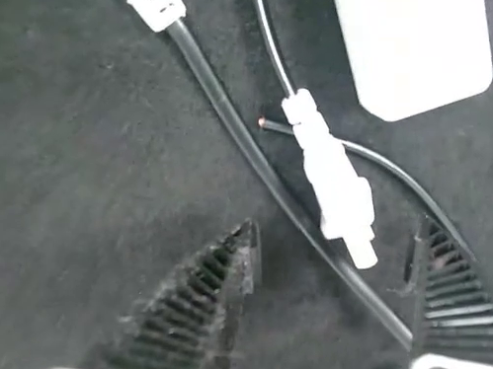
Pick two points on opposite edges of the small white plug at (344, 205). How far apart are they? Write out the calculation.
True size ≈ 5.5 cm
Endpoints: (308, 91), (365, 269)
Apparent size = √((365 - 308)² + (269 - 91)²) = 187 px
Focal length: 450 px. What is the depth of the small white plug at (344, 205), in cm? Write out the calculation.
Distance = focal length · true size / apparent size = 450 · 5.5 / 187 = 13.2 cm
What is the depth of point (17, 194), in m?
0.13
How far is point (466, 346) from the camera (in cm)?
8.4
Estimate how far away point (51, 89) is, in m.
0.12
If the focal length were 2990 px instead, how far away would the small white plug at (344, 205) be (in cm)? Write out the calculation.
Distance = focal length · true size / apparent size = 2990 · 5.5 / 187 = 87.9 cm
